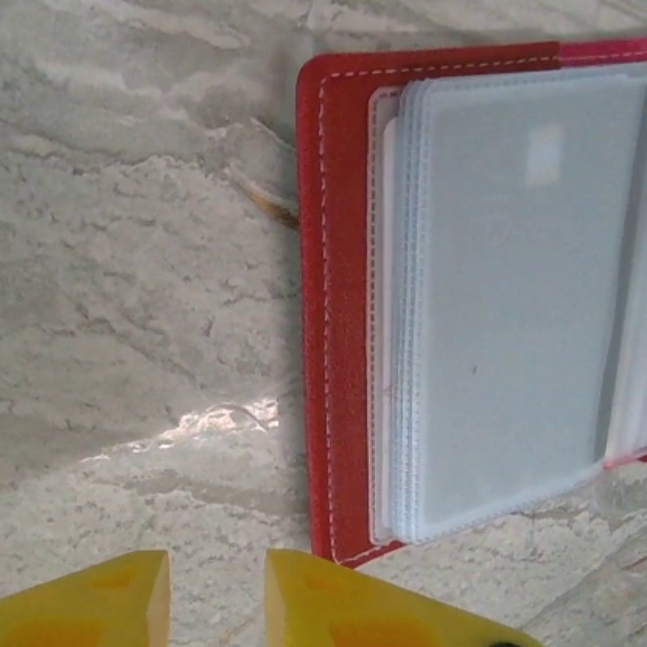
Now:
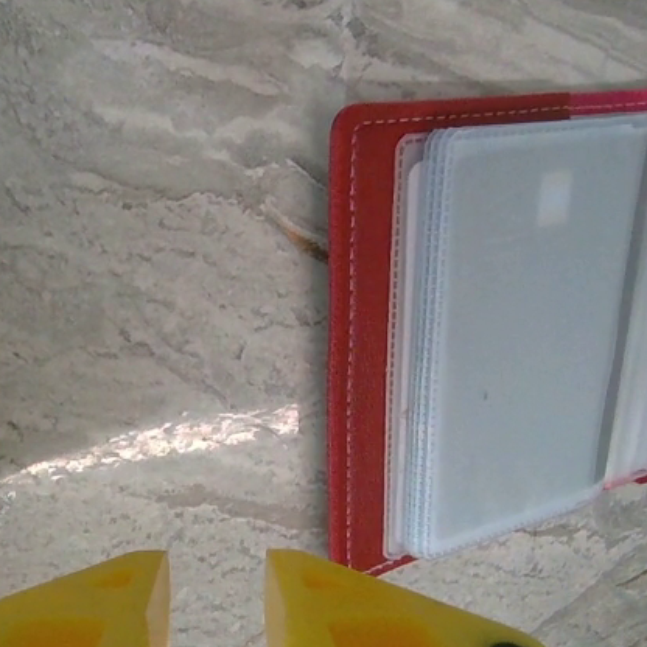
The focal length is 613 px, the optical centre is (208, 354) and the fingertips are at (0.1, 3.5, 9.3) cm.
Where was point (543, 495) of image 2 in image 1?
[539, 475]
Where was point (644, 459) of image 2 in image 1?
out of view
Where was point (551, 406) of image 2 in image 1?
[545, 381]
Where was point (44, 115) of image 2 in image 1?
out of view
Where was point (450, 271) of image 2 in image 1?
[431, 236]
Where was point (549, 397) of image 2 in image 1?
[543, 371]
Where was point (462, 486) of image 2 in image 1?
[451, 466]
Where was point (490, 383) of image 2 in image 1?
[479, 356]
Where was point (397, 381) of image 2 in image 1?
[378, 357]
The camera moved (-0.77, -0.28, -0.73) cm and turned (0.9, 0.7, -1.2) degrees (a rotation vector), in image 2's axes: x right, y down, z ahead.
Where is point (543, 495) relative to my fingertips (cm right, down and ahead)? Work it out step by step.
Match in image 1: (539, 475)
Lens distortion: small
Without the rotation = (539, 475) rotated by (-0.9, -0.7, 1.2) degrees = (528, 491)
Shift in x = 528 − 543 = -15 px
Pixels from centre = 528 − 208 = 320 px
Depth = (focal length × move right − pixels from centre × move ahead) / shift = (613 × (-0.77) − 320 × (-0.73)) / (-15) = (-472.01 − (-233.6)) / (-15) = -238.41 / (-15) = 15.9 cm
Right of the camera = (x − centre x) × depth / focal length = (543 − 208) × 15.9 / 613 = 8.7 cm
Down from the camera = (y − centre y) × depth / focal length = (495 − 354) × 15.9 / 613 = 3.7 cm
Offset = (right, down, depth) − fingertips = (8.7, 3.7, 15.9) − (0.1, 3.5, 9.3) = (8.6, 0.2, 6.6) cm
Between the fingers? no
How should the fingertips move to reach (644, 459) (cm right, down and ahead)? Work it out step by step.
Match in image 1: out of view, so can't triangulate
Depth ≈ 16.5 cm
Right of the camera ≈ 11.9 cm
Down from the camera ≈ 2.9 cm
Offset = (right, down, depth) − fingertips = (11.9, 2.9, 16.5) − (0.1, 3.5, 9.3) = (11.8, -0.6, 7.2) cm
Between the fingers? no
